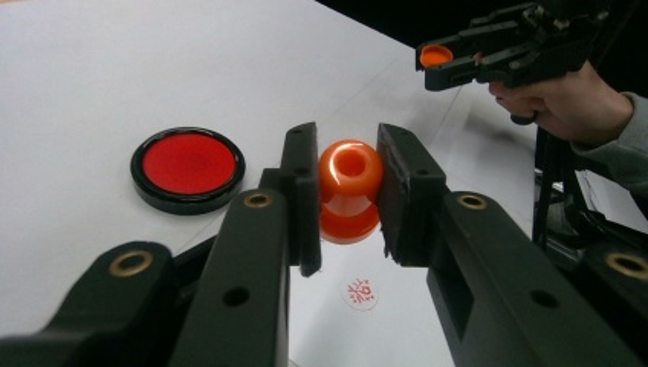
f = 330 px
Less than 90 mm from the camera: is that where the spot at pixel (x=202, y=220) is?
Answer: nope
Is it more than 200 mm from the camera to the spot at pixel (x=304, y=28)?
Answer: yep
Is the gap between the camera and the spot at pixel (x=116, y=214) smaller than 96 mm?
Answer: nope
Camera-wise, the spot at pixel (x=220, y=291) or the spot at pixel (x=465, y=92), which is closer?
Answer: the spot at pixel (x=220, y=291)
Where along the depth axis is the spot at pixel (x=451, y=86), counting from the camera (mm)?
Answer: 281 mm
